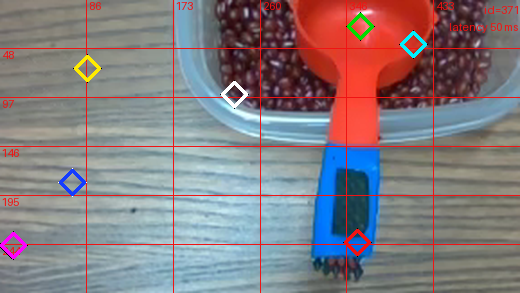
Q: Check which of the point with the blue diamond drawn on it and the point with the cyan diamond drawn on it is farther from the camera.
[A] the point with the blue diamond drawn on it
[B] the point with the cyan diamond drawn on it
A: A
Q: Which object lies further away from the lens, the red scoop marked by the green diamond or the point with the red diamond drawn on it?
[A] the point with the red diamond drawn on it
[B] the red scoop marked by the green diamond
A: B
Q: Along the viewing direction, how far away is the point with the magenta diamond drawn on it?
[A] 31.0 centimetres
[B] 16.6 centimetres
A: A
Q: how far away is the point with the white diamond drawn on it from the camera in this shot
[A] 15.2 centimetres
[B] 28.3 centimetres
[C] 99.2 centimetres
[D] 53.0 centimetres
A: B
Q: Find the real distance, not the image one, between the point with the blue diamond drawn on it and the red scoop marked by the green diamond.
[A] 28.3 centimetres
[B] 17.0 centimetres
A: B
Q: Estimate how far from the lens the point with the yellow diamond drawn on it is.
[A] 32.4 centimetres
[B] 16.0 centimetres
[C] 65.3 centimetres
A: A
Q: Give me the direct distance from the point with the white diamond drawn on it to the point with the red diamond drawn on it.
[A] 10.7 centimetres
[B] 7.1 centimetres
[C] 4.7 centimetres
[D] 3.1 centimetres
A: A
